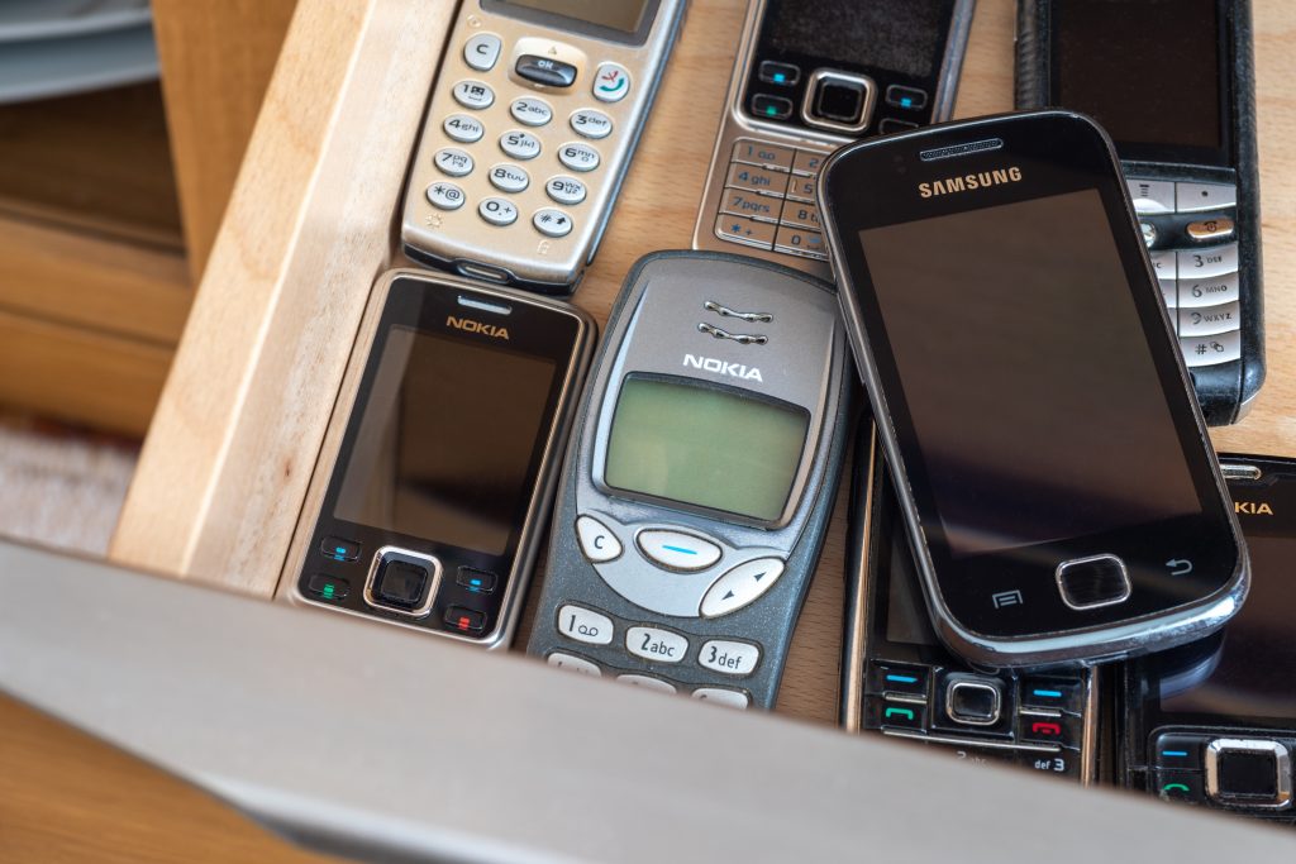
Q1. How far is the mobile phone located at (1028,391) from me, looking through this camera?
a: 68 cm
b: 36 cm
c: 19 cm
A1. b

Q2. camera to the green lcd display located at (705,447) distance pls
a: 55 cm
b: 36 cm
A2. b

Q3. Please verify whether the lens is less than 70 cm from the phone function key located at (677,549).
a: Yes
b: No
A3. a

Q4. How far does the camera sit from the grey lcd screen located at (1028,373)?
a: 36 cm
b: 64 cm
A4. a

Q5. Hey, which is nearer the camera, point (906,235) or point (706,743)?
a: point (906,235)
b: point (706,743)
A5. b

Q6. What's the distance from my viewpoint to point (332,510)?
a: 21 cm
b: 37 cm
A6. b

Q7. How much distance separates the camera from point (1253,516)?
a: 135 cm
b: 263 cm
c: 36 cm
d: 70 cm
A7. c

